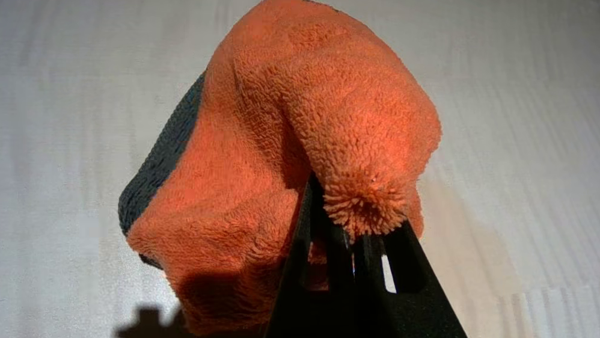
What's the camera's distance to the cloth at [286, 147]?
The cloth at [286, 147] sits about 12.8 centimeters away.
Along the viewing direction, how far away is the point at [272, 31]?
That's 14.1 centimeters.
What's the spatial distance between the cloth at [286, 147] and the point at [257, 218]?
Estimated: 2.5 centimeters.
